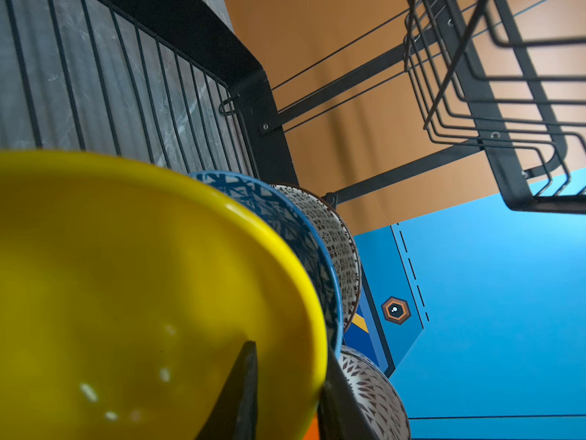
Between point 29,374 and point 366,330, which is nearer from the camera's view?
point 29,374

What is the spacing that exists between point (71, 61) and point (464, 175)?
44.4 cm

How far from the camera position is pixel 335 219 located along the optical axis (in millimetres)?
157

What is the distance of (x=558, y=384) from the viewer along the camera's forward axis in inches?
14.45

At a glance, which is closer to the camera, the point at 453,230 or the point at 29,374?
the point at 29,374

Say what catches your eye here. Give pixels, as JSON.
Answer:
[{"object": "plain yellow bowl", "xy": [99, 286]}]

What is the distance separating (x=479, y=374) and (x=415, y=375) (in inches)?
3.71

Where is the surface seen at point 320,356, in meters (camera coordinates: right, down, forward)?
(0.008, 0.035, 0.069)

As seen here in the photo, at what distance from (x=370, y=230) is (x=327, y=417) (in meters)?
0.377

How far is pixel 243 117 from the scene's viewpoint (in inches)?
11.52

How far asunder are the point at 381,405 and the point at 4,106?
280 mm

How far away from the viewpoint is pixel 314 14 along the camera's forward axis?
1.277 ft

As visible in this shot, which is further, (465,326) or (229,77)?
(465,326)

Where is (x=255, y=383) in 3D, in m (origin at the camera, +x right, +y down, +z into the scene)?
(-0.012, 0.048, 0.078)

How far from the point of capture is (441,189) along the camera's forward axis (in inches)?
14.75

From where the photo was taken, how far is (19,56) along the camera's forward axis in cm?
12.9

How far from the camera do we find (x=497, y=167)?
0.195 m

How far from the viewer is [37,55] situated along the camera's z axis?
13.7 centimetres
